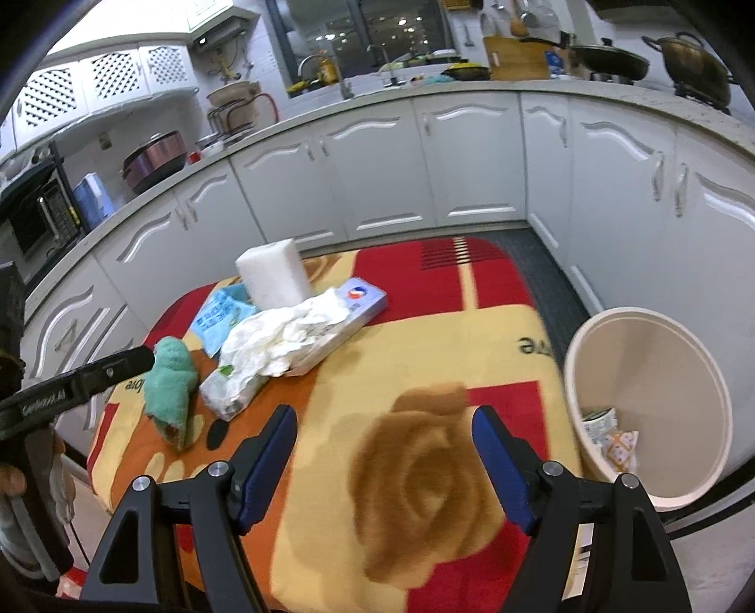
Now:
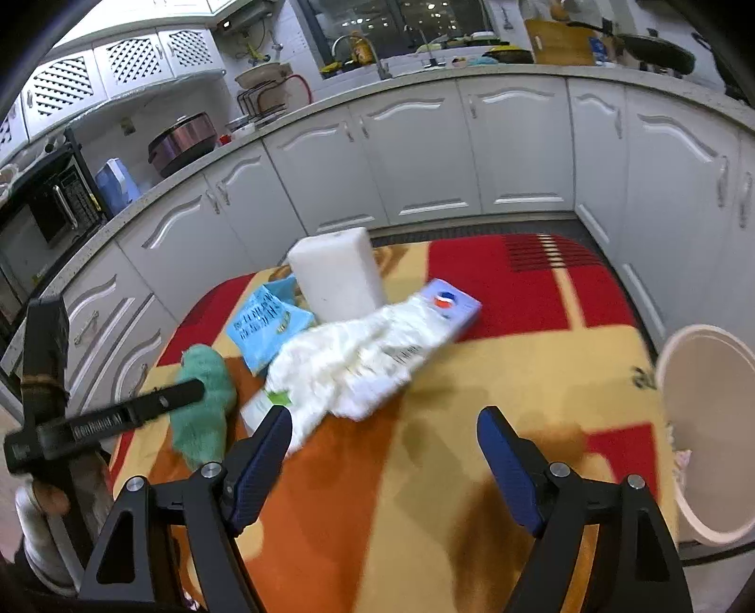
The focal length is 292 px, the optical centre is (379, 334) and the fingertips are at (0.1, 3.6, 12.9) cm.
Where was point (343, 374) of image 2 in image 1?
[272, 347]
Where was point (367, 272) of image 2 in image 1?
[294, 272]
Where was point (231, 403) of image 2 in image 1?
[194, 383]
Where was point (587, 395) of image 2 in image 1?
[475, 360]
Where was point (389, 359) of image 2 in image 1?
[305, 334]
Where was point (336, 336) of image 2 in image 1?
[267, 320]
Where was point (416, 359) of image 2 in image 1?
[329, 336]
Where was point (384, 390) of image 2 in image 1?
[303, 358]
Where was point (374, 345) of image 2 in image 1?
[295, 325]
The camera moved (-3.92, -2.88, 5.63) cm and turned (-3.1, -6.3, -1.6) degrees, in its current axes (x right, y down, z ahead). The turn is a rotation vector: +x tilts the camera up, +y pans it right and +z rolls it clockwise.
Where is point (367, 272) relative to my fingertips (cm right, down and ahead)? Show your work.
Match in image 1: (294, 272)
Lens distortion: too large to triangulate
Estimated depth ≈ 19.8 cm
Right of the camera = (x − centre x) × depth / focal length = (367 − 379) × 19.8 / 292 = -0.8 cm
Down from the camera = (y − centre y) × depth / focal length = (272 − 334) × 19.8 / 292 = -4.2 cm
Offset = (right, down, depth) − fingertips = (-0.8, -4.2, 19.8) − (0.1, 3.6, 12.9) = (-0.9, -7.8, 6.9) cm
Between the fingers? no
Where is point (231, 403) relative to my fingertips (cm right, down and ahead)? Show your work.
Match in image 1: (194, 383)
Lens distortion: large, but it mostly cancels out here
Without the rotation = (194, 383) rotated by (3.1, 6.3, 1.6) degrees = (236, 360)
Shift in y = 360 − 403 = -43 px
Pixels from centre = 360 − 334 = 26 px
Depth = (focal length × move down − pixels from centre × move ahead) / shift = (292 × (-2.88) − 26 × 5.63) / (-43) = (-840.96 − 146.38) / (-43) = -987.34 / (-43) = 23.0 cm
Right of the camera ≈ -13.1 cm
Down from the camera ≈ 6.1 cm
Offset = (right, down, depth) − fingertips = (-13.1, 6.1, 23.0) − (0.1, 3.6, 12.9) = (-13.2, 2.5, 10.1) cm
Between the fingers? no
